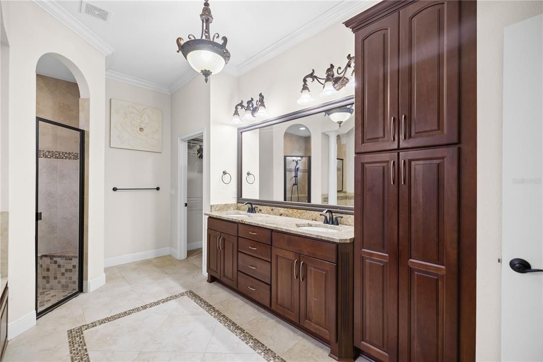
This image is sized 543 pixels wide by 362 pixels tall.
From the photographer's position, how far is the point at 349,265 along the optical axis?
1.79 metres

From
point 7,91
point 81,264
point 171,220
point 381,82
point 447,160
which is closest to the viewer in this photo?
point 447,160

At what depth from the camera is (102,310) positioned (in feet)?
8.09

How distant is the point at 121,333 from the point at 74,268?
1.31 m

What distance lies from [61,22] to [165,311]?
3.08 meters

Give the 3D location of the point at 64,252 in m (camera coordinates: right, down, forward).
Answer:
(-2.41, 0.84, 2.89)

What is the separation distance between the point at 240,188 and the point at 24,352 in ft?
8.21

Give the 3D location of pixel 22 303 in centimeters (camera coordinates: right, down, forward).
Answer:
(-214, 105, 213)

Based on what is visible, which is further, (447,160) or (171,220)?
(171,220)

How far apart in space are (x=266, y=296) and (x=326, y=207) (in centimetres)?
103

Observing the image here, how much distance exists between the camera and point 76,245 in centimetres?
290

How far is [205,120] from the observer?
11.4 feet

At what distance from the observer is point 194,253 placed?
448cm

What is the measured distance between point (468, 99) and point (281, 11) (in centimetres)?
188

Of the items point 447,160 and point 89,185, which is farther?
point 89,185

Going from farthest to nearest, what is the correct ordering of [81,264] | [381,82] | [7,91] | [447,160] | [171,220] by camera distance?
[171,220] > [81,264] > [7,91] > [381,82] > [447,160]

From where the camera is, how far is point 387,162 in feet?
5.29

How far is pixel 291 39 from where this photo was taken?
281 cm

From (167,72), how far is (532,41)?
3972mm

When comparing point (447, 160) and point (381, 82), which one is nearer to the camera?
point (447, 160)

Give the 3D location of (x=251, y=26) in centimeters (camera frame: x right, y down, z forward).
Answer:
(-21, -163, 263)

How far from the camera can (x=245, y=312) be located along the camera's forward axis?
2.45m

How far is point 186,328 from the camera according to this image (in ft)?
7.17
